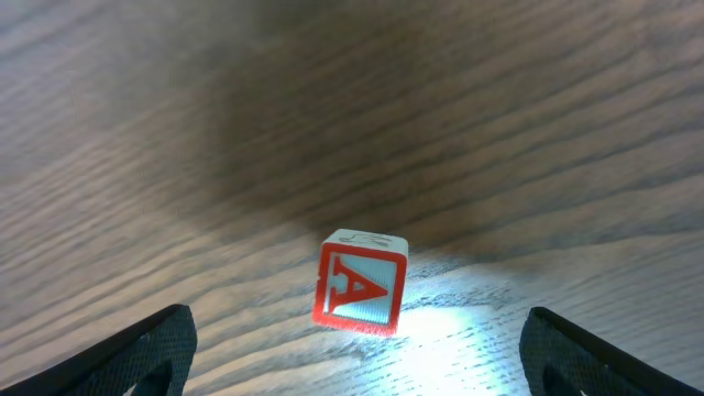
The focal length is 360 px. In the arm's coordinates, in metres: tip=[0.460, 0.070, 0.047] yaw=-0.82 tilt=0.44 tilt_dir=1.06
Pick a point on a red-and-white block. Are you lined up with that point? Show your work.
Red-and-white block: pixel (363, 256)
Where the gripper would land: (362, 296)
Offset right in the picture ≈ 0.000 m
Offset up in the picture ≈ 0.013 m
Picture right, in the arm's axes = (cos(yaw), sin(yaw)) = (cos(-0.82), sin(-0.82)) = (0.682, -0.731)
Picture up, in the arm's axes = (-sin(yaw), cos(yaw)) = (0.731, 0.682)
Move = offset right · picture right + offset up · picture up = 0.000 · (0.682, -0.731) + 0.013 · (0.731, 0.682) = (0.010, 0.009) m
Goal = tip + move = (0.460, 0.070) + (0.010, 0.009) = (0.470, 0.079) m
Length of the move = √(0.010² + 0.009²) = 0.013 m
Lined up (within 0.02 m)? 0.013 < 0.02, so yes
